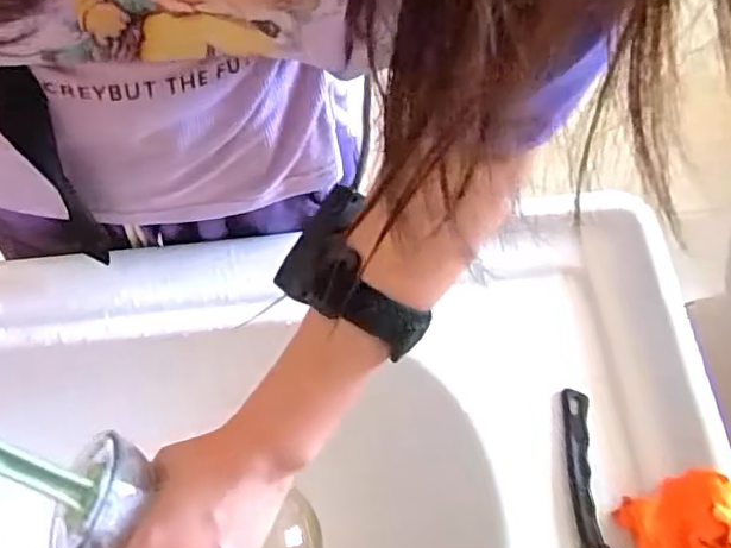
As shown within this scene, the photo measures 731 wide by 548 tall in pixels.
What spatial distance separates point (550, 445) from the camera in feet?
1.64

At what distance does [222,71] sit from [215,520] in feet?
0.76

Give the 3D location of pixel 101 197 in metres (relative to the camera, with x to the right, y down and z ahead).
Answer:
(-0.155, -0.044, 0.403)

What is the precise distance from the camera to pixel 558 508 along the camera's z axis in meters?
0.48

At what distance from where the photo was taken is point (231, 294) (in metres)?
0.51

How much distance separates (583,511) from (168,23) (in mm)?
388

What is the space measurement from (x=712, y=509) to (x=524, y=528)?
113 mm

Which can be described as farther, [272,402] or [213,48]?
[272,402]

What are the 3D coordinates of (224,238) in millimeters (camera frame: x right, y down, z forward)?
(-104, -26, 509)

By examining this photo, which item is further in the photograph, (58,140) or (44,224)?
(44,224)

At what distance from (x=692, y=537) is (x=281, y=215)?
333mm

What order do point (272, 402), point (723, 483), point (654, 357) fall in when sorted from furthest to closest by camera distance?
point (654, 357), point (723, 483), point (272, 402)

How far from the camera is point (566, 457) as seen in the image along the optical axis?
49.2cm

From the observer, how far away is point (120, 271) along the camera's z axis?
502mm

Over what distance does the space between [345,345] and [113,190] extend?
167 mm

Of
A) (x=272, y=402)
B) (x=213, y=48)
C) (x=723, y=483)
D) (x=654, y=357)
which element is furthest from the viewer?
(x=654, y=357)

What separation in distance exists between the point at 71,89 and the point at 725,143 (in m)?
0.98

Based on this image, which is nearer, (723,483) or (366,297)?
(366,297)

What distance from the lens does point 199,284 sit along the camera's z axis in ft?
1.67

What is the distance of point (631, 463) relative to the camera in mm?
490

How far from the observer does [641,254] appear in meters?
0.52

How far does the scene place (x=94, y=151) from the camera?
0.37m

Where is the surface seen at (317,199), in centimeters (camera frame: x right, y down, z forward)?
(-3.5, -5.1, 48.9)
